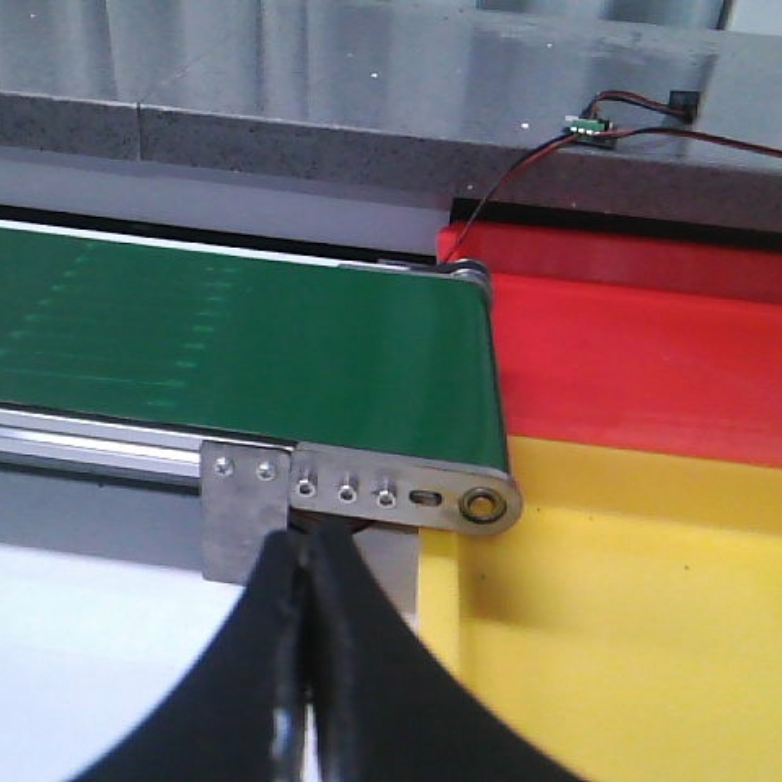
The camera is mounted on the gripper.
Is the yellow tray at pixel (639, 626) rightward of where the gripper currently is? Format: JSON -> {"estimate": true}
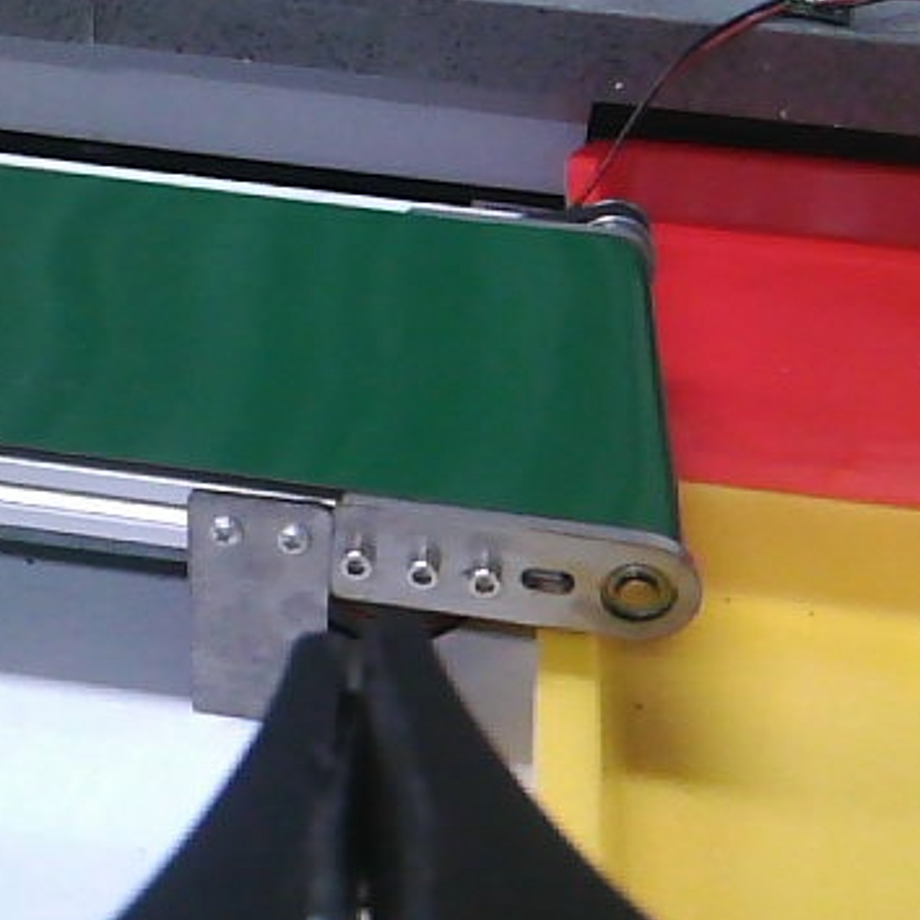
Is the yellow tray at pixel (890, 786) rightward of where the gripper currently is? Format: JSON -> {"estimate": true}
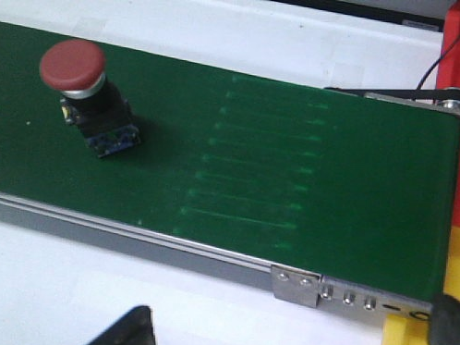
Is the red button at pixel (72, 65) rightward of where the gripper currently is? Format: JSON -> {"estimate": false}
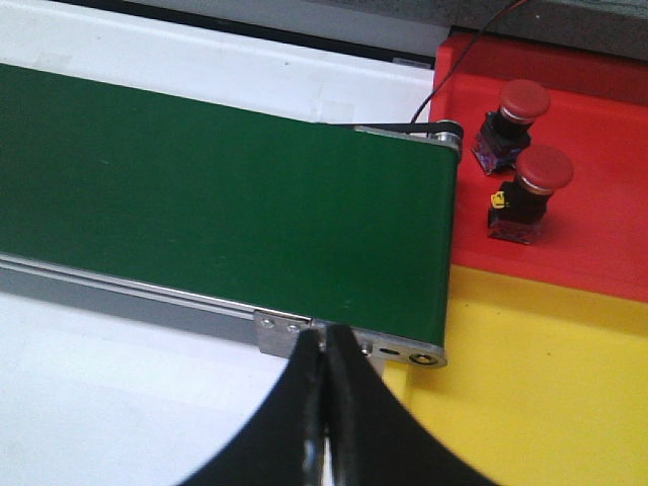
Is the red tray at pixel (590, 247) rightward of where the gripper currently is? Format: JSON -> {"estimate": true}
